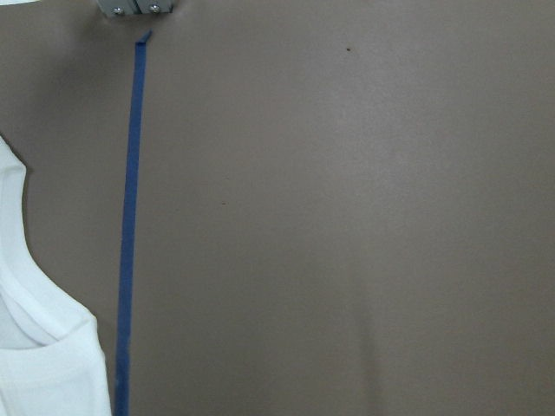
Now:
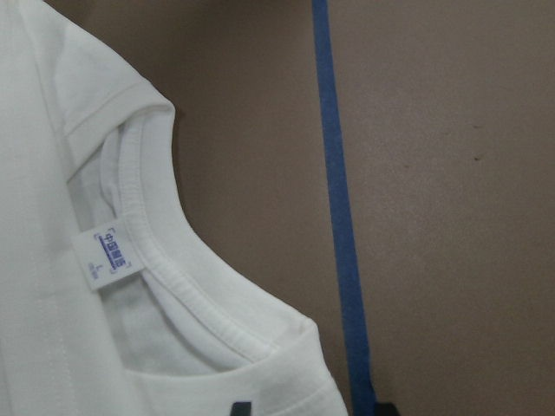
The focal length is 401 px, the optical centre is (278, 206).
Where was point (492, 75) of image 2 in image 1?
[251, 138]
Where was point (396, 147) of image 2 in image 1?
[173, 196]
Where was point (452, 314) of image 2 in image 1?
[182, 309]
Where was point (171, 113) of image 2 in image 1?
[22, 170]
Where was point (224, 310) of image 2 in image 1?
[45, 310]
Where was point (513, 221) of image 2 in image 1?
[236, 248]
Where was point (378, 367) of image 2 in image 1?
[132, 342]
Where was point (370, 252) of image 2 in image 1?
[141, 271]
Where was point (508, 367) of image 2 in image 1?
[207, 341]
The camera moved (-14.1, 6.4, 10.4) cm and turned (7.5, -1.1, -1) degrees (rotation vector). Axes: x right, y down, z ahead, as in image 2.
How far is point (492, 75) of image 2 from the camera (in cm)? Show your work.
Match in image 1: (251, 138)
Lens distortion: small
Corrected for the turn = (251, 138) rotated by (-7.5, 1.1, 1) degrees = (260, 191)
Disparity in x = 260 − 492 = -232 px
Pixels from centre = 260 − 278 = -18 px
Depth = (focal length × move right − pixels from centre × move ahead) / disparity = (401 × (-14.1) − (-18) × 10.4) / (-232) = (-5654.1 − (-187.2)) / (-232) = -5466.9 / (-232) = 23.6 cm
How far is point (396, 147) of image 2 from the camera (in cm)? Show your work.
Match in image 1: (173, 196)
Lens distortion: small
Corrected for the turn = (173, 196) rotated by (-7.5, 1.1, 1) degrees = (180, 247)
Disparity in x = 180 − 396 = -216 px
Pixels from centre = 180 − 278 = -98 px
Depth = (focal length × move right − pixels from centre × move ahead) / disparity = (401 × (-14.1) − (-98) × 10.4) / (-216) = (-5654.1 − (-1019.2)) / (-216) = -4634.9 / (-216) = 21.5 cm
